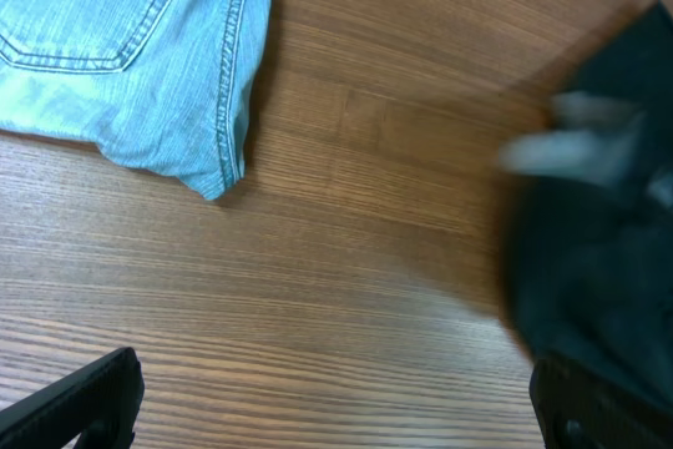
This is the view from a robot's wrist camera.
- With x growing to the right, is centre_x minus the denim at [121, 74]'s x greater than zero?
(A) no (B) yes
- (B) yes
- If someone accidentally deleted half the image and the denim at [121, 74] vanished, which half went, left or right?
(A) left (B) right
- (A) left
